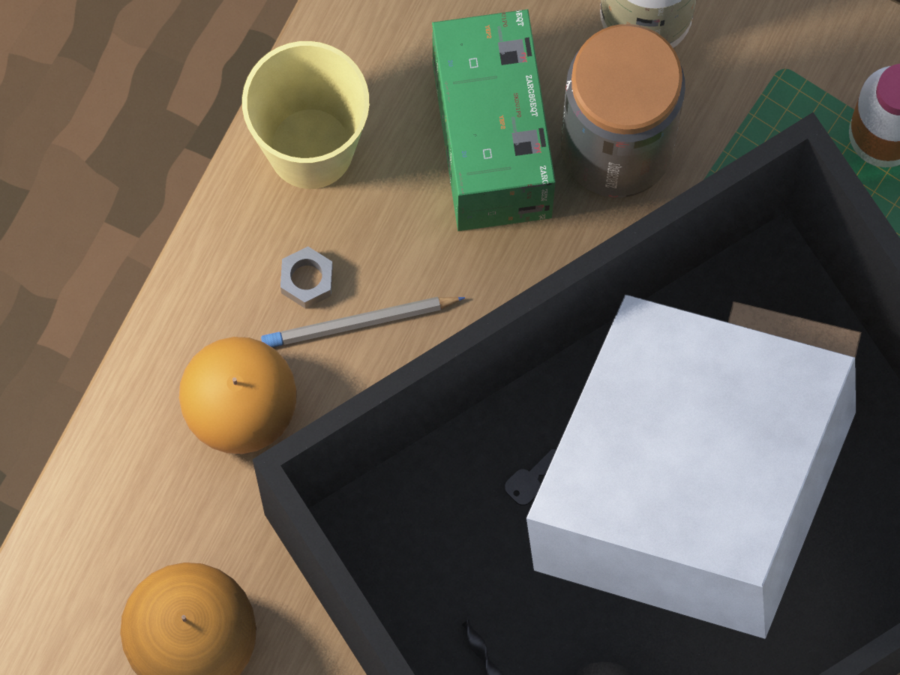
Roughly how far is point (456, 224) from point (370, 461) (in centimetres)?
17.4

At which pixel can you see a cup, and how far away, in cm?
[307, 111], 264.6 cm

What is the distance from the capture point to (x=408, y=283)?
262.3 cm

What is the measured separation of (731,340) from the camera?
96.48 inches

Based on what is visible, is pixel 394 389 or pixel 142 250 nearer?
pixel 394 389

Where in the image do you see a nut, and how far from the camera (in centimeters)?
(301, 261), 261.3 centimeters

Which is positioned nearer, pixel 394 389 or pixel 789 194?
pixel 394 389

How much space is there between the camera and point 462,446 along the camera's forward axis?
8.509 feet

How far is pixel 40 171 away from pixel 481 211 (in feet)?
3.180

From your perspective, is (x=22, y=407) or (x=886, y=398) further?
(x=22, y=407)

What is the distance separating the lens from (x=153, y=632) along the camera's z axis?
249.5 centimetres

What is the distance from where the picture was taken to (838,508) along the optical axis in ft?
8.479

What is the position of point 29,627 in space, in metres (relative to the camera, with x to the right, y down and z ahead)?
(-0.265, 0.183, 2.570)

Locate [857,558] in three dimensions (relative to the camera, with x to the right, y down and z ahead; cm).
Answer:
(25.7, 13.9, 257.7)

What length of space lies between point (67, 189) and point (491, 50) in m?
0.980

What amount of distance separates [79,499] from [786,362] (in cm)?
47.0

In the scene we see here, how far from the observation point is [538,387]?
2.603 m

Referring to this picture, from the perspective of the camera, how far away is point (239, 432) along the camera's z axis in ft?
8.339

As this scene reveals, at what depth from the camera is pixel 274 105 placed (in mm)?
2614
